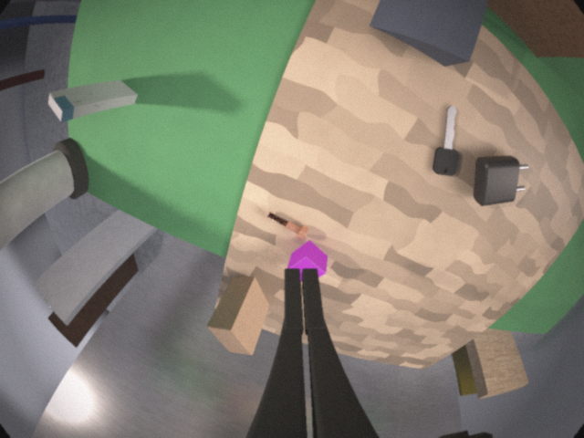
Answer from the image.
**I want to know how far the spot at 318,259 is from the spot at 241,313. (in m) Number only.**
0.087

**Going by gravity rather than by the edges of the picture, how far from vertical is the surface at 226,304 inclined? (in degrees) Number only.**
0

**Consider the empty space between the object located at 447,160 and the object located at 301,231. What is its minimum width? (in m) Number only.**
0.106

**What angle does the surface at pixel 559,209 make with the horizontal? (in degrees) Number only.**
0

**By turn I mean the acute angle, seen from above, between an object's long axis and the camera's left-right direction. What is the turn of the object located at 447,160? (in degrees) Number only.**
87

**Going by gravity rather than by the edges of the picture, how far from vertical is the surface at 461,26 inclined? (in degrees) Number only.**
60

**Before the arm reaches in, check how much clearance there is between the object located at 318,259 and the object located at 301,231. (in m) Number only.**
0.007

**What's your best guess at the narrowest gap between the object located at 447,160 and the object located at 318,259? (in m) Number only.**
0.112

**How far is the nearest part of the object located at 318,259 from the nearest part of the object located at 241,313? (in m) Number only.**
0.054

